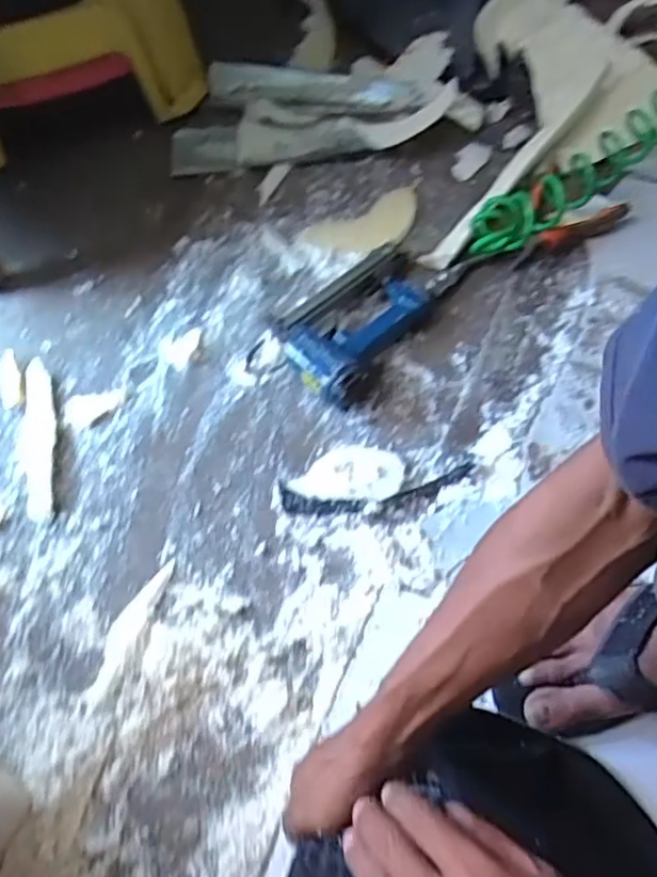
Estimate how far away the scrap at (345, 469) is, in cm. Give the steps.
Edge pixels: (288, 481), (402, 483)
Actual size ~ 11.8 cm
Size in pixels = sqrt((402 - 288)**2 + (483 - 481)**2) = 114 px
Focal length ~ 690 px
Depth = focal length * actual size / size in pixels = 690 * 11.8 / 114 = 71.4 cm
